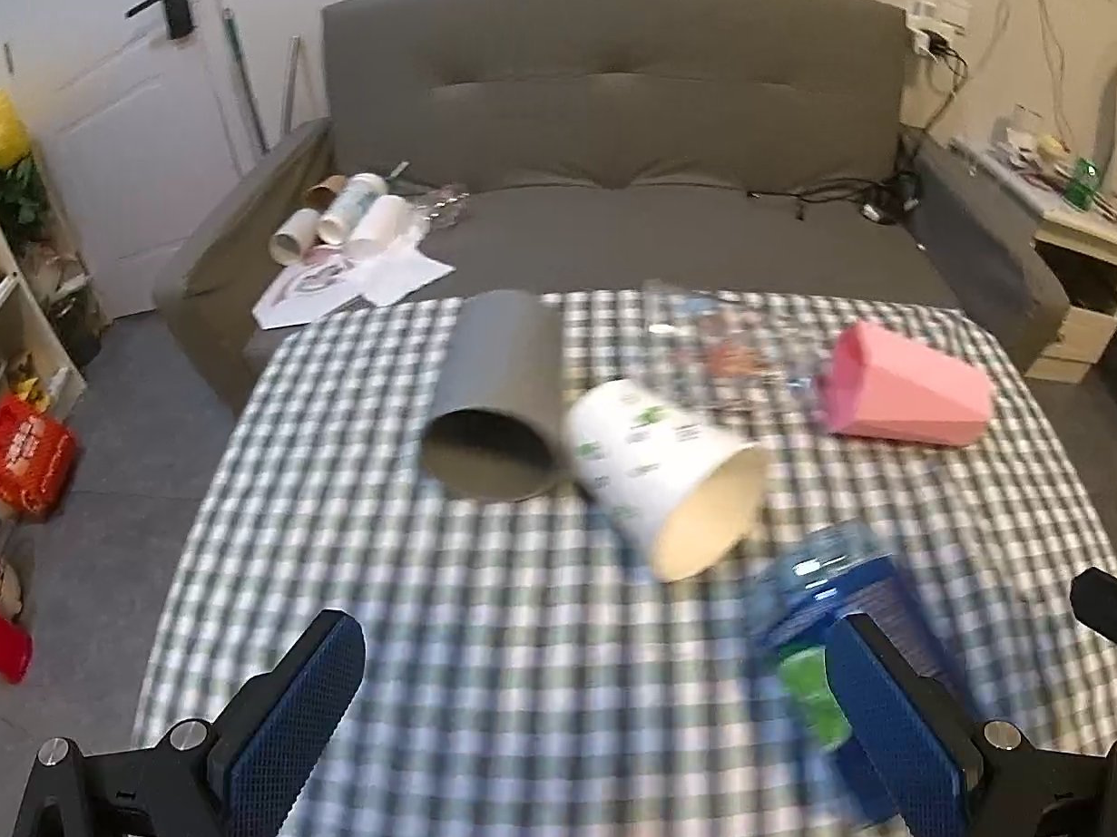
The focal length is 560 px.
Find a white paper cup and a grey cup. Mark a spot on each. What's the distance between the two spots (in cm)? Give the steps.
White paper cup: pixel (679, 481), depth ≈ 21.7 cm
Grey cup: pixel (492, 432), depth ≈ 31.2 cm
Offset across the image ≈ 9.4 cm
Depth offset = 31.2 − 21.7 = 9.5 cm
Straight-line distance = √(offset across the image² + depth offset²) = √(9.4² + 9.5²) = 13.4 cm
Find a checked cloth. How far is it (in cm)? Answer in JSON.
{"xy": [568, 751], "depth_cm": 20.8}
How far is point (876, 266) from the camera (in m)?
0.82
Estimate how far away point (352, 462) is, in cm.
30.6
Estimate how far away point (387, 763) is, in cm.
20.1
